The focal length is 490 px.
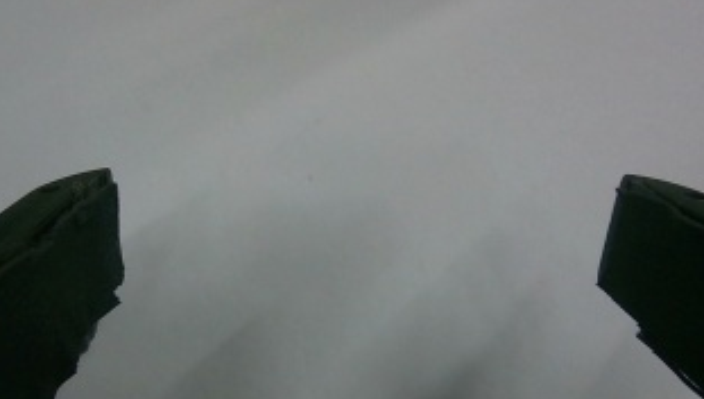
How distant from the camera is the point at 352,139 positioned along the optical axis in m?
0.165

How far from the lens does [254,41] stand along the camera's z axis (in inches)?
7.39

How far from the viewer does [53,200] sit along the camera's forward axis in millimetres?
72

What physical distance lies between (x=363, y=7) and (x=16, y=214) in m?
0.175

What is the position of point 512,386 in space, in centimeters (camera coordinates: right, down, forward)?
(3.9, 4.5, 12.6)

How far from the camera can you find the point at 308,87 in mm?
177

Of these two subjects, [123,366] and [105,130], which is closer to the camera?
[123,366]

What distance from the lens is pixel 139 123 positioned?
15.6 centimetres

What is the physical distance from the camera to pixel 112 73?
16.7cm

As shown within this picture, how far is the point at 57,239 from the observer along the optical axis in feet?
0.219

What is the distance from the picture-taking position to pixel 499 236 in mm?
151

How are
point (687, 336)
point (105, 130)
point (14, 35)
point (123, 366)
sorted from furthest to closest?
point (14, 35)
point (105, 130)
point (123, 366)
point (687, 336)

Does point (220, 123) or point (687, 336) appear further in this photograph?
point (220, 123)

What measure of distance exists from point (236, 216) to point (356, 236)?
0.035 m

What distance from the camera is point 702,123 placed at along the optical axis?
0.639 feet

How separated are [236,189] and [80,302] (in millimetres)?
77

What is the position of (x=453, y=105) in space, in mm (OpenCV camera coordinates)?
(37, -35, 182)

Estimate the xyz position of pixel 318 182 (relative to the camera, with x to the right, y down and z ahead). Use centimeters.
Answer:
(-1.1, -0.5, 15.3)

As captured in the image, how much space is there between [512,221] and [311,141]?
68 mm

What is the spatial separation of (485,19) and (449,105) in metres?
0.062

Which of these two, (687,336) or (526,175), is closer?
(687,336)

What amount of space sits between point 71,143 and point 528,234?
144mm

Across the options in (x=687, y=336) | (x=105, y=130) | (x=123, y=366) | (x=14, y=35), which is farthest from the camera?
(x=14, y=35)
